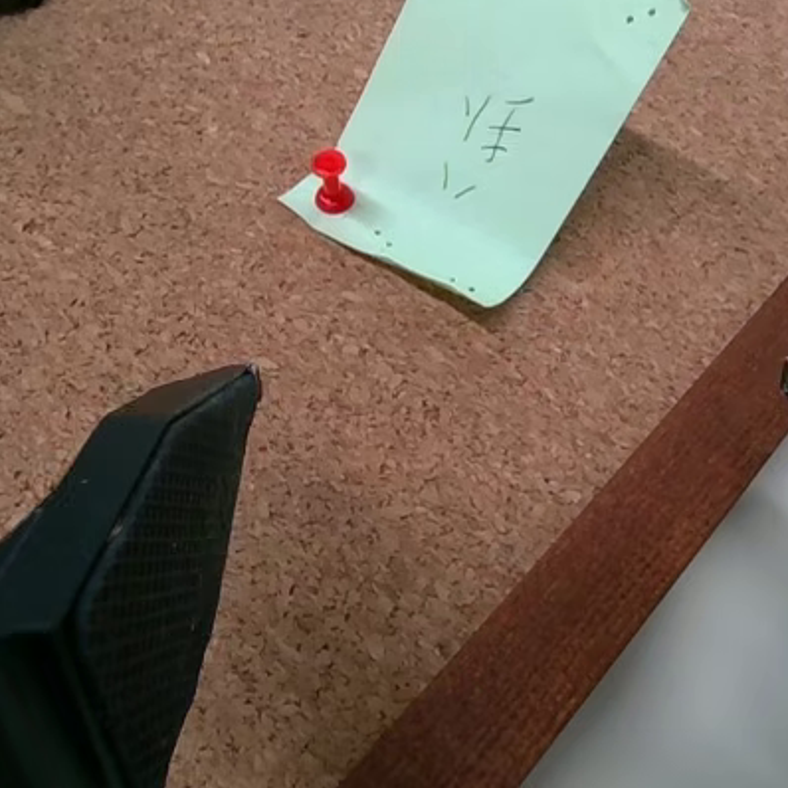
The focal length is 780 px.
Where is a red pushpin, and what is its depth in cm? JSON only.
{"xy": [333, 197], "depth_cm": 15.7}
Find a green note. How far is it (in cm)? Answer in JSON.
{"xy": [531, 34], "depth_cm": 14.6}
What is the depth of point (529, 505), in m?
0.128
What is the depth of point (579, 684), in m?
0.112
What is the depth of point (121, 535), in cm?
6.4
